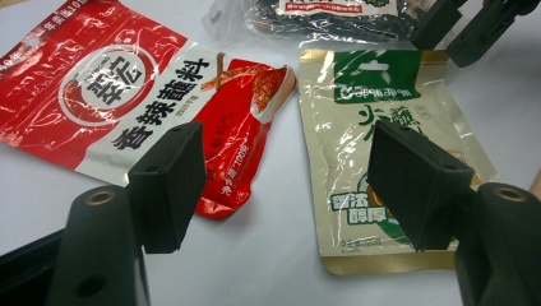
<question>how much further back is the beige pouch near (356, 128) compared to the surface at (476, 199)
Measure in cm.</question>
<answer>About 14.5 centimeters.</answer>
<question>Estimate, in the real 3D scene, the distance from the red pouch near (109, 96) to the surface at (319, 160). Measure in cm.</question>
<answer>About 17.4 centimeters.</answer>
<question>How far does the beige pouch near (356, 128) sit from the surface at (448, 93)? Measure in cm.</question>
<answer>About 9.7 centimeters.</answer>
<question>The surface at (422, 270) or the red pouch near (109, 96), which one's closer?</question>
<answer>The surface at (422, 270).</answer>
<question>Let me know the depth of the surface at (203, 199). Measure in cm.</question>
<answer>About 17.2 centimeters.</answer>
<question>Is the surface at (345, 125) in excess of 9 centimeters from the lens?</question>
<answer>Yes.</answer>
